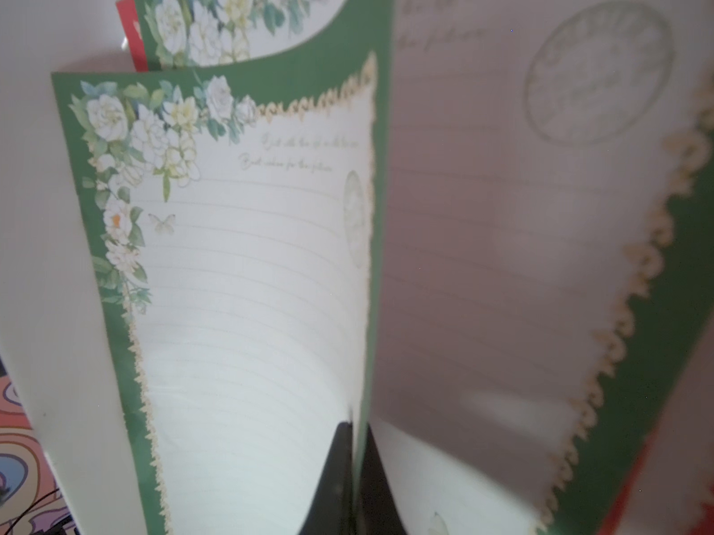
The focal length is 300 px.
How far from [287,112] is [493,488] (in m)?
0.125

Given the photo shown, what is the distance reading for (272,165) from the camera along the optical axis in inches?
4.00

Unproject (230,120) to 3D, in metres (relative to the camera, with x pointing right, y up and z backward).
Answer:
(-0.044, 0.048, -0.104)

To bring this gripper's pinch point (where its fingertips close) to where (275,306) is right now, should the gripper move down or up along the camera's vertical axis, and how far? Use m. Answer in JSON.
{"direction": "up", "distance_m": 0.036}

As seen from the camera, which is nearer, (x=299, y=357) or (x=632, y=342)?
(x=632, y=342)

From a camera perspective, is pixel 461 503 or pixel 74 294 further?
pixel 74 294

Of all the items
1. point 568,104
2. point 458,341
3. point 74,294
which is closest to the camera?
point 568,104

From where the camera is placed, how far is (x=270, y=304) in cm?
12.2

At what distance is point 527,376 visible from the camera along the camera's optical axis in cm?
7.5

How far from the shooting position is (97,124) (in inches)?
4.90

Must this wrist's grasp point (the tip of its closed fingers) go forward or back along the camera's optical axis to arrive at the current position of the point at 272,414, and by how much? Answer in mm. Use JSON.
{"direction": "forward", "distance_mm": 47}

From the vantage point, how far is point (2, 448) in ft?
1.683

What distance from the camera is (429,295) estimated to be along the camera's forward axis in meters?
0.084

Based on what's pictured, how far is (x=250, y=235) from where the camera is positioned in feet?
0.377

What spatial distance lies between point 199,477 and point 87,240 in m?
0.132

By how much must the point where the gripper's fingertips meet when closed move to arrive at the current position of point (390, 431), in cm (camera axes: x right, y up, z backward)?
(1.1, -0.4, -1.2)

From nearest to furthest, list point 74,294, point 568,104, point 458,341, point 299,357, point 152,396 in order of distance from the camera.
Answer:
point 568,104
point 458,341
point 299,357
point 74,294
point 152,396

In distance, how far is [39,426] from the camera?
0.143m

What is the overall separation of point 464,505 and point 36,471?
0.823 metres

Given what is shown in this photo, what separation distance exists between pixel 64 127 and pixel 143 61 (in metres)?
0.044

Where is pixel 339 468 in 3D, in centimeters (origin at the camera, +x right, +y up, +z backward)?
(-0.4, -4.5, -7.2)

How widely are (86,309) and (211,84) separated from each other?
121mm

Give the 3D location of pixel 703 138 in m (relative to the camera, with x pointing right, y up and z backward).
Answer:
(0.056, 0.019, -0.048)

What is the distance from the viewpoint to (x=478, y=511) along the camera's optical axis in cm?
9.6

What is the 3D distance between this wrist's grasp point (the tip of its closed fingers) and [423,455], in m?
0.024

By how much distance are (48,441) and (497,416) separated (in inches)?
7.97
